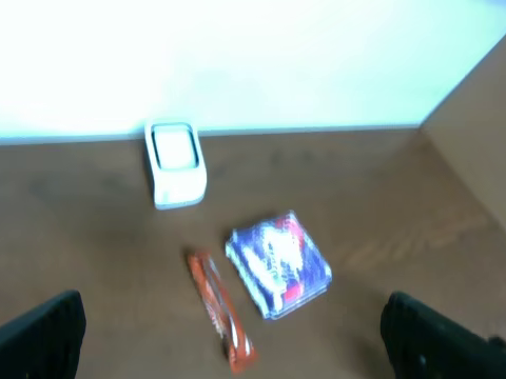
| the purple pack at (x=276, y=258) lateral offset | right: 6.7 centimeters |
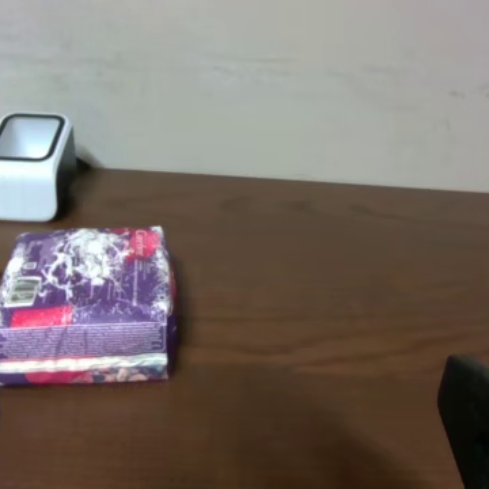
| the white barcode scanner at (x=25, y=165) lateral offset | left: 19.3 centimeters |
